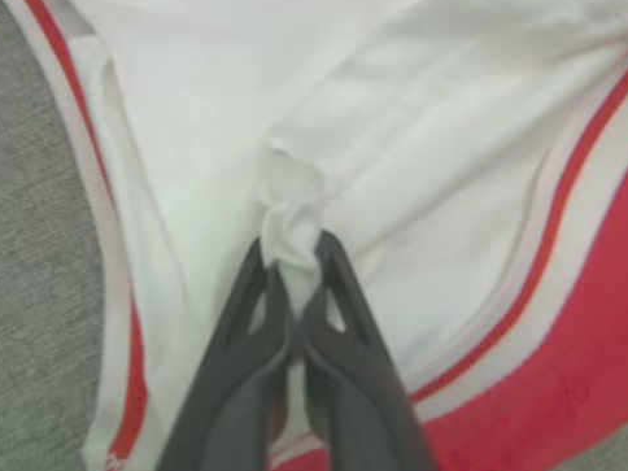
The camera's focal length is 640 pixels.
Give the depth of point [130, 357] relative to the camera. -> 13.1 centimeters
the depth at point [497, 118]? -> 13.9 centimeters
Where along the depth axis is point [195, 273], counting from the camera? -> 13.0 centimeters
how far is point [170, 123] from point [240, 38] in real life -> 2.6 centimeters
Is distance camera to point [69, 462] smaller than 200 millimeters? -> yes
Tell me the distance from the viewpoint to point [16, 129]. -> 14.1 centimeters
